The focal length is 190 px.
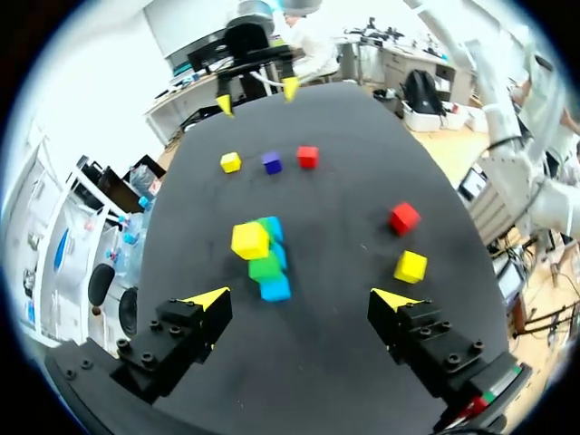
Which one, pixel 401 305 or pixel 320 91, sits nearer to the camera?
pixel 401 305

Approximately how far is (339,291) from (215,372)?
8.80 inches

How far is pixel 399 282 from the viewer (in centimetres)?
22.3

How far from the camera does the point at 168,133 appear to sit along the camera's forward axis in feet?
7.35

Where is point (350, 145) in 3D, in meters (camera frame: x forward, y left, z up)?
(0.375, -0.110, 0.163)

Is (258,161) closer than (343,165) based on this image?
No

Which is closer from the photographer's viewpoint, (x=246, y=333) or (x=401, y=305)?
(x=401, y=305)

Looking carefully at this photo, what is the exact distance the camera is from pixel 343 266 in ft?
0.83

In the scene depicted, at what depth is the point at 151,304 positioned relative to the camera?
26.5cm

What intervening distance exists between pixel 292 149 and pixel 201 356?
400 mm

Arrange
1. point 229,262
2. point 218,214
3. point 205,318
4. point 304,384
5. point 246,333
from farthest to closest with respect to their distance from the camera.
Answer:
point 218,214 → point 229,262 → point 246,333 → point 304,384 → point 205,318

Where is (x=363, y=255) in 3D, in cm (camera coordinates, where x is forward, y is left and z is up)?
(25.4, -9.1, -4.7)

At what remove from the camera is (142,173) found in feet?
4.53

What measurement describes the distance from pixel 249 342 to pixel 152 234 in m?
0.34

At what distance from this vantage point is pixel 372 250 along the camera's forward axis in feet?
0.84

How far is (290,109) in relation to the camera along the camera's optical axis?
50.6 cm

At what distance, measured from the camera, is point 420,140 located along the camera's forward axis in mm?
1400

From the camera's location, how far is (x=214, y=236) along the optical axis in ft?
1.04

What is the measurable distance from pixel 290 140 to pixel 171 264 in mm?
374

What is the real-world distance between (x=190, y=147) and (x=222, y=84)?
14.63 inches

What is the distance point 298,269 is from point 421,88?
1905 millimetres

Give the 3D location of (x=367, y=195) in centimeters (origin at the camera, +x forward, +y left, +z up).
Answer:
(30.3, -11.5, 4.4)

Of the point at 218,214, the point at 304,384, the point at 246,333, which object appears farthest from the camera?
the point at 218,214
